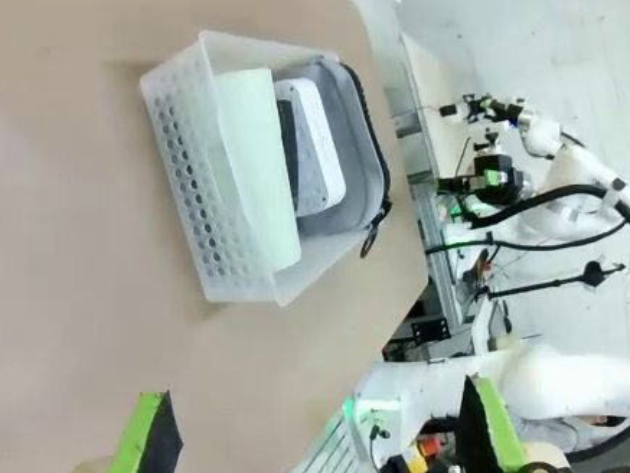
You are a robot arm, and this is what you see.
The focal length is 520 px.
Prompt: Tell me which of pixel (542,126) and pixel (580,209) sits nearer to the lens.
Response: pixel (580,209)

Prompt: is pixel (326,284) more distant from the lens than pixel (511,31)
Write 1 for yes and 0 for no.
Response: 0

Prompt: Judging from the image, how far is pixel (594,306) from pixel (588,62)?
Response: 5 feet

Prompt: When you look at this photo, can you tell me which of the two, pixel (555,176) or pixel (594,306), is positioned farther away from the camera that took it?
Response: pixel (594,306)

